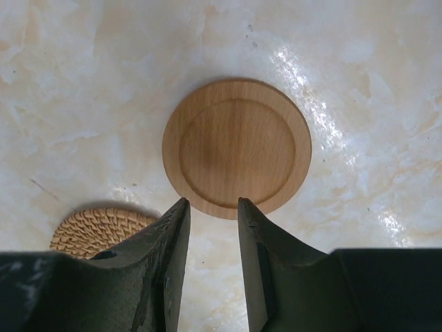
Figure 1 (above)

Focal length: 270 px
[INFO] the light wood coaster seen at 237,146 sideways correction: right: 0.5 inches
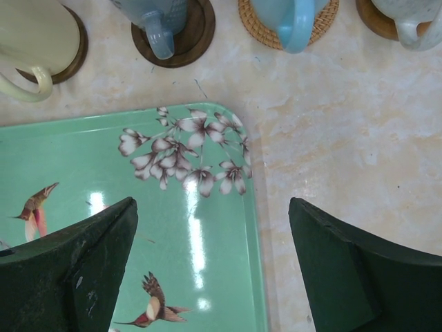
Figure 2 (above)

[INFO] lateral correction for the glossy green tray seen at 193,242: left
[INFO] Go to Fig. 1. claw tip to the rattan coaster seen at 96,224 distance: 3.6 inches
